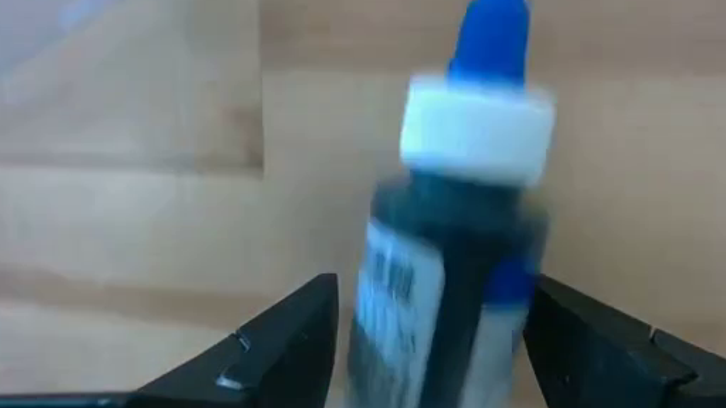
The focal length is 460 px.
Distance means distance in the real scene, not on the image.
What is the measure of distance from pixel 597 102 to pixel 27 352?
179 millimetres

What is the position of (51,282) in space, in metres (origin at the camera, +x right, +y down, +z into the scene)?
(-0.092, 0.024, 0.142)

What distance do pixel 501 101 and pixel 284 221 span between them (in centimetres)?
6.4

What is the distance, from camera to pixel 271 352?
0.223 ft

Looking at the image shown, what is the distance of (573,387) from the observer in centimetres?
7.8

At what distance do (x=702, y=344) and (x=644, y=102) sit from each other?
2.26 inches

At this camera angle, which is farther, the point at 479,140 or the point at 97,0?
the point at 97,0

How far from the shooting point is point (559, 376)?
0.083 meters

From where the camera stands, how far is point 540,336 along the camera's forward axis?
9.0 centimetres

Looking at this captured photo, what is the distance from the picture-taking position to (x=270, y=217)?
0.119m

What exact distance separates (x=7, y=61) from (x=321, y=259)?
0.099 meters

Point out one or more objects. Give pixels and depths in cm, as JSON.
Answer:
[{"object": "blue food coloring bottle", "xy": [462, 125], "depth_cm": 7.6}]

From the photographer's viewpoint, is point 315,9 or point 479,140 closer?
point 479,140

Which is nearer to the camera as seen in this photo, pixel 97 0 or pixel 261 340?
pixel 261 340

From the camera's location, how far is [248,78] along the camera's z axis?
113 mm

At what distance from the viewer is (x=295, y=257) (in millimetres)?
120

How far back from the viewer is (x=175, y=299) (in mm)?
132

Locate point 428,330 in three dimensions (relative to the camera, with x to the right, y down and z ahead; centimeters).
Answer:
(1.2, 2.2, 8.0)
